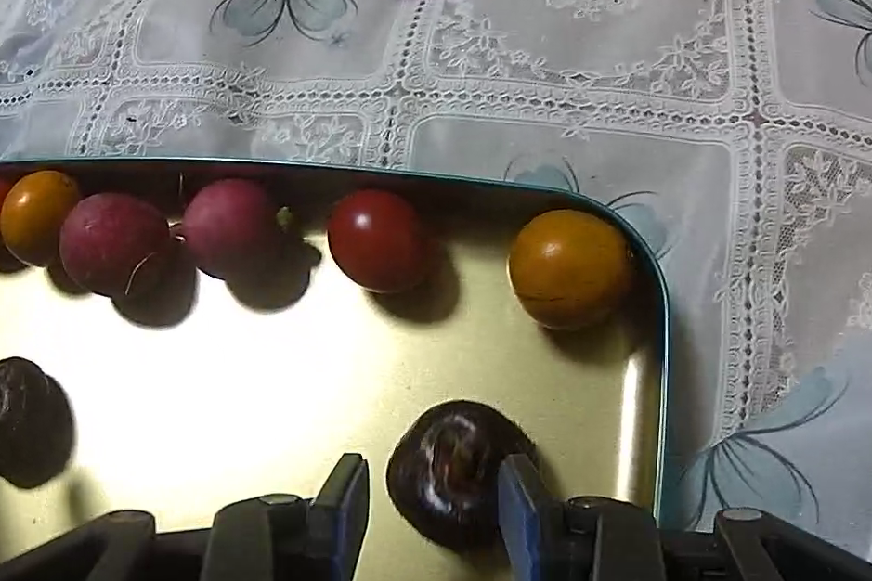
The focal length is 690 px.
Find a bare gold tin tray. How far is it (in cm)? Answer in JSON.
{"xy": [231, 403], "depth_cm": 23.2}
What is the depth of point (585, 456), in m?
0.213
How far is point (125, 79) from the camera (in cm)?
26.9
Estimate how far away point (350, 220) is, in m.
0.219
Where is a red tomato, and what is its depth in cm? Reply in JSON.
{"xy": [381, 243], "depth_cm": 21.6}
